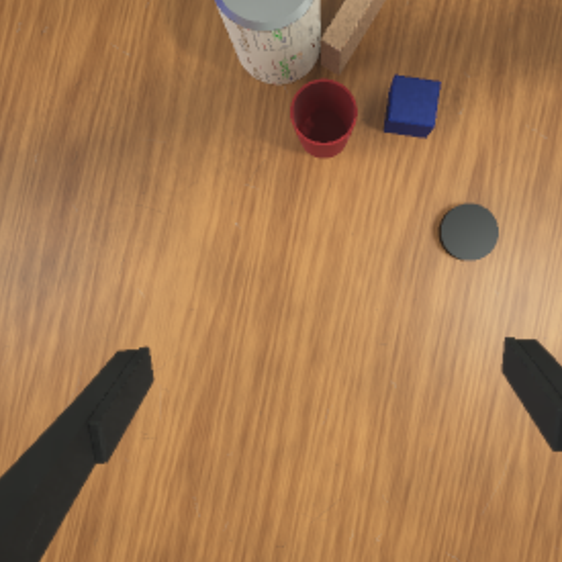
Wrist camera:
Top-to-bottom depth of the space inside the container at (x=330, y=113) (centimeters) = 6.2 cm
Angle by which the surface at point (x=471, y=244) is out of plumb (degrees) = 90°
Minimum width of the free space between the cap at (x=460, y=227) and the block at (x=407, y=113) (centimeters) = 6.5 cm
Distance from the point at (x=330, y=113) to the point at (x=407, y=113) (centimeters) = 7.2 cm
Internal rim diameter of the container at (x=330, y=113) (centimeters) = 4.7 cm
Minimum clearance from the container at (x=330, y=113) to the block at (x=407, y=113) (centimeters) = 2.7 cm
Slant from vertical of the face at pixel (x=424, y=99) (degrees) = 90°
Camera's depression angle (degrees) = 85°
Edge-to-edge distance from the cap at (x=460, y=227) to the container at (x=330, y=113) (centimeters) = 10.4 cm
